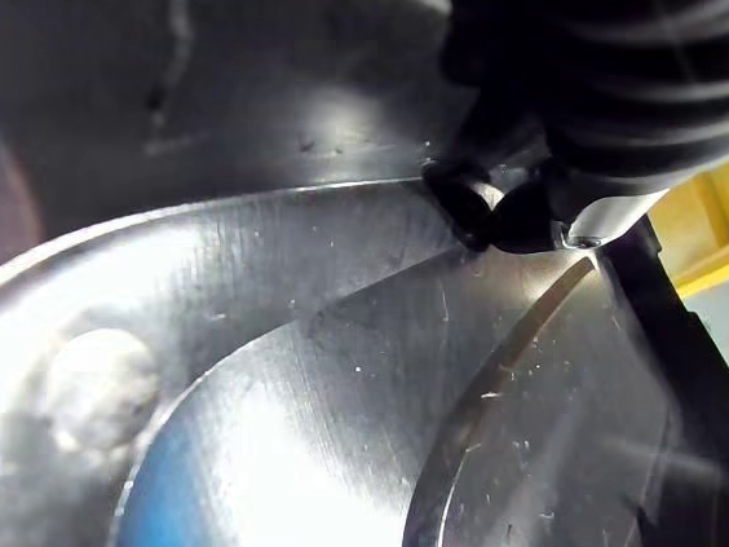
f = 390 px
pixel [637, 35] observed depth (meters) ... 0.116
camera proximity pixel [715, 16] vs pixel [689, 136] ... pixel [715, 16]
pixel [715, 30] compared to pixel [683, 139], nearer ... pixel [715, 30]
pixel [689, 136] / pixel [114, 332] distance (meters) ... 0.206
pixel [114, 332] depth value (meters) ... 0.121
